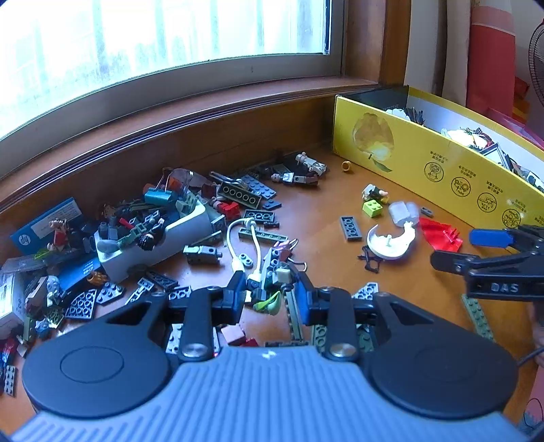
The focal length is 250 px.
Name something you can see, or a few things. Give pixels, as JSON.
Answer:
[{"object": "bright window", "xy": [163, 37]}]

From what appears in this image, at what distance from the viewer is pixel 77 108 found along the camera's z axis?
9.14 inches

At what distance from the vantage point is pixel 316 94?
34.2 centimetres

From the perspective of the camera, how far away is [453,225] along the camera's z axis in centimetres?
25.3

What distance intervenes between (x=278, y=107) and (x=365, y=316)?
0.292 m

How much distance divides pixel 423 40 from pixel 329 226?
682mm

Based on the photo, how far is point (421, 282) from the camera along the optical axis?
197mm

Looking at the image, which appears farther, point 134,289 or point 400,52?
point 400,52

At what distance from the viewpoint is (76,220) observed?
0.202 meters

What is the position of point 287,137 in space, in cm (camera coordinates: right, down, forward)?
(2.6, -11.4, 35.2)

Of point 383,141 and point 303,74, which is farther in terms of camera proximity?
point 303,74

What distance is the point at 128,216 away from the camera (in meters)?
0.221

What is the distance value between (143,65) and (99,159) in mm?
176

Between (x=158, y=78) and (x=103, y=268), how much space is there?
0.838 feet

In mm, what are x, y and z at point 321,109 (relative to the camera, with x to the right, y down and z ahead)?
(81, -166, 364)

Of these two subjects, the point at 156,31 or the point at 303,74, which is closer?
the point at 156,31

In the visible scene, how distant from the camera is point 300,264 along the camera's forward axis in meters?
0.221

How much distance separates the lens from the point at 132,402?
0.125 ft
